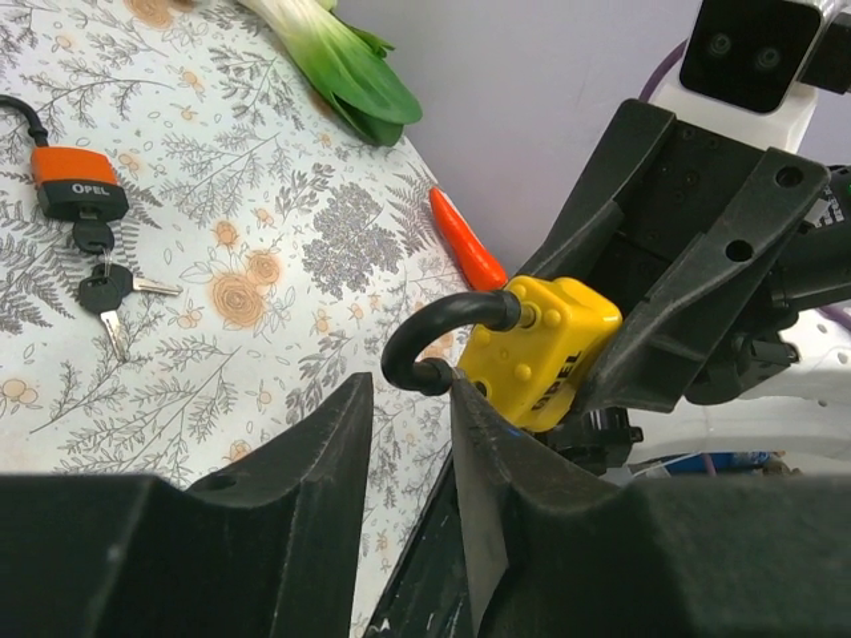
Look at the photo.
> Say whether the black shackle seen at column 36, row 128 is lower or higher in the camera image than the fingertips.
higher
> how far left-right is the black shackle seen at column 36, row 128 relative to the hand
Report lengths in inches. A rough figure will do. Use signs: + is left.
9
